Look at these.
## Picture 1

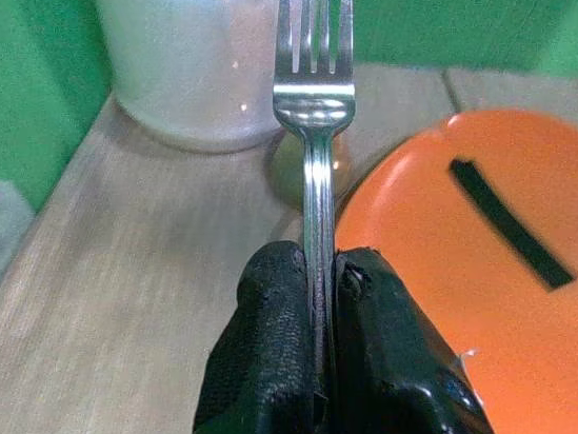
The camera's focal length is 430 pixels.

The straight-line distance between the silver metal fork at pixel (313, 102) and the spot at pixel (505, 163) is 17.1 cm.
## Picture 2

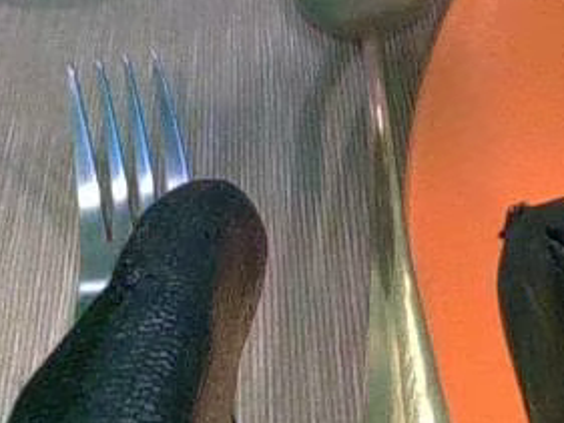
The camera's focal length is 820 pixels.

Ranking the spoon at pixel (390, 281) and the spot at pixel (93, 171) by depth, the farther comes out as the spot at pixel (93, 171).
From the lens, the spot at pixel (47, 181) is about 20.8 cm away.
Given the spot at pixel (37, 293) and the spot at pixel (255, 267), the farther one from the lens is the spot at pixel (37, 293).
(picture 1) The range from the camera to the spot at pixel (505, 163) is 24.9 cm.
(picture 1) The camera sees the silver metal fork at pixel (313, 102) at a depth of 12.5 cm.
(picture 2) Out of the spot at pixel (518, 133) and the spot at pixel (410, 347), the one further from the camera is the spot at pixel (518, 133).
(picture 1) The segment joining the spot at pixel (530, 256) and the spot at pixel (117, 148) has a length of 23.2 cm.
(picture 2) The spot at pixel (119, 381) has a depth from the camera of 6.7 cm.
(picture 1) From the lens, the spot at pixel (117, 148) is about 24.7 cm away.
